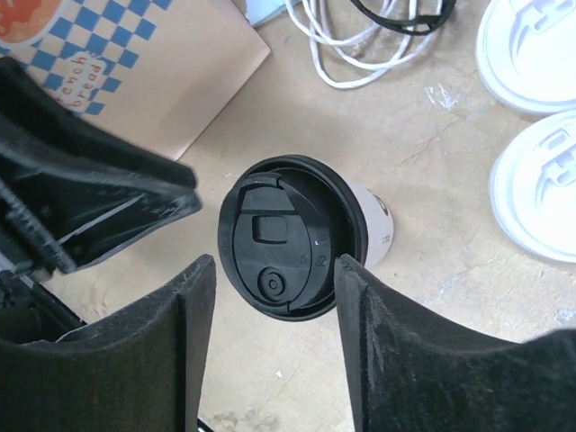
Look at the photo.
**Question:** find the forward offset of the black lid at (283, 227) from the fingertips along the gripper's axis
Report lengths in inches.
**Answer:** 1.3 inches.

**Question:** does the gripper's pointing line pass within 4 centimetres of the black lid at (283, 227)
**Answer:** Yes.

